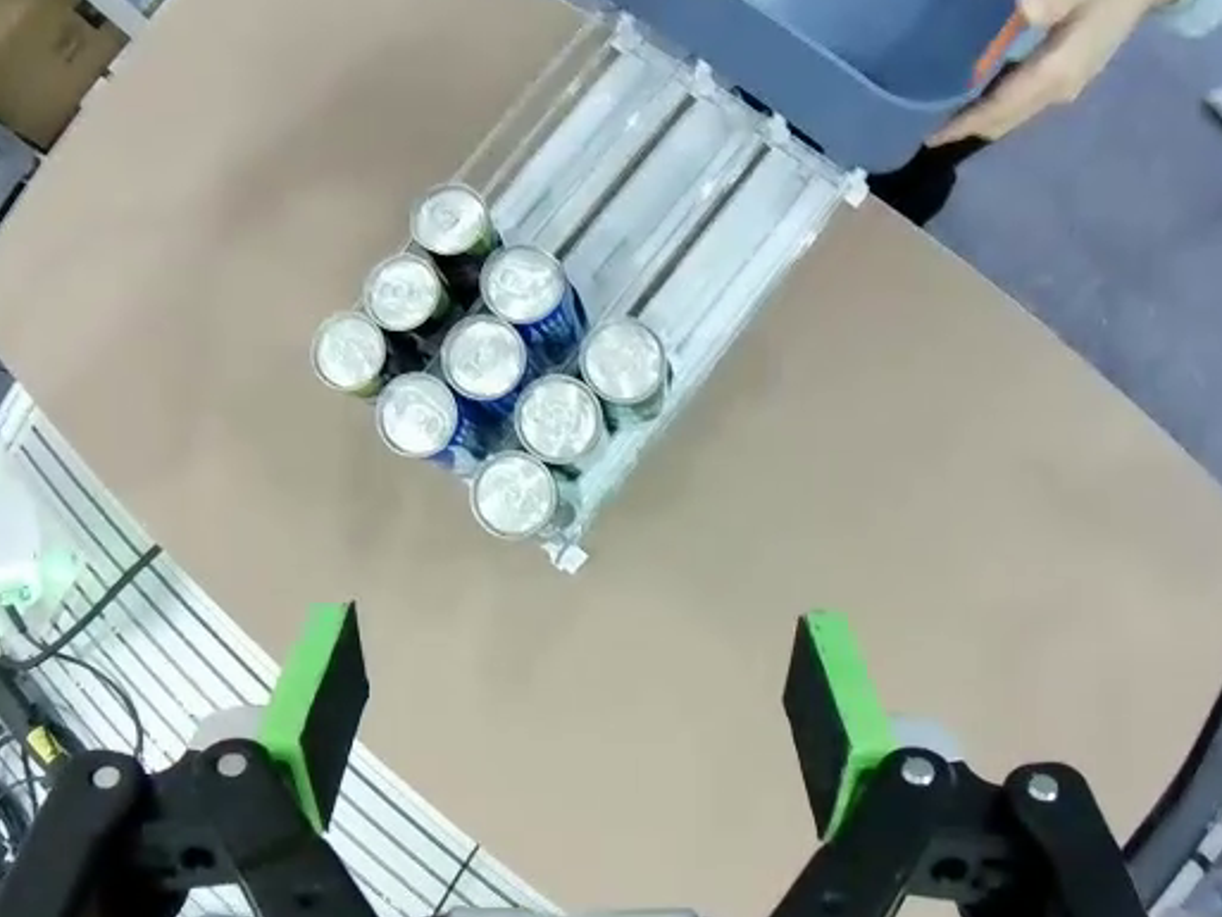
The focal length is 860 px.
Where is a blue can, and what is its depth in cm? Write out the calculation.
Location: (527, 289)
Edges: (513, 325), (563, 274)
Size in pixels = √((563 - 513)² + (325 - 274)²) = 71 px
Actual size ≈ 4.4 cm
Depth = focal length · actual size / size in pixels = 860 · 4.4 / 71 = 53.3 cm
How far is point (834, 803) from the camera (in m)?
0.102
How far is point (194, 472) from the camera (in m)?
0.695
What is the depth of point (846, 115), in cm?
38.4
